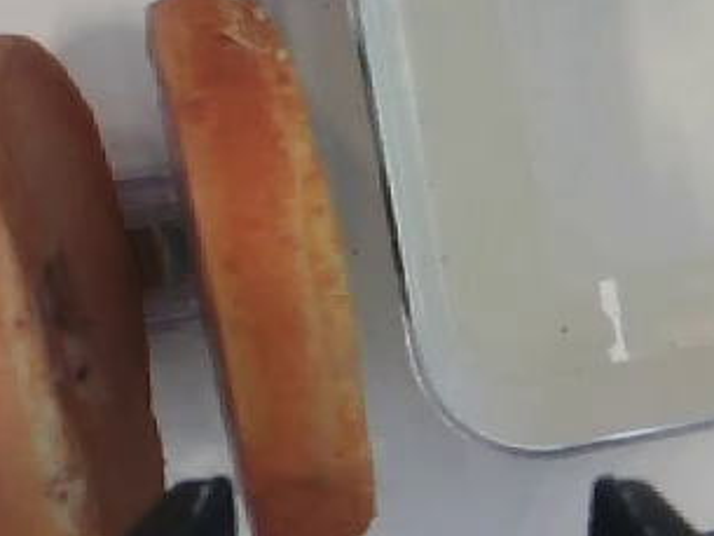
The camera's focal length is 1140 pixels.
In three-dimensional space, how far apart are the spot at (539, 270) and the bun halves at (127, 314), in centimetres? It comes to 9.2 cm.
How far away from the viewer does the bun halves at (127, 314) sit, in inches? About 8.6 in.
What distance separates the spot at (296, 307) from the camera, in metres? That's 0.151 m.
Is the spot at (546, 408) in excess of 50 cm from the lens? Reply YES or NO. NO
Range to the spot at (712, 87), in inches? Close to 9.8 in.
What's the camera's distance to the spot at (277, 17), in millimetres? It's about 242 mm away.
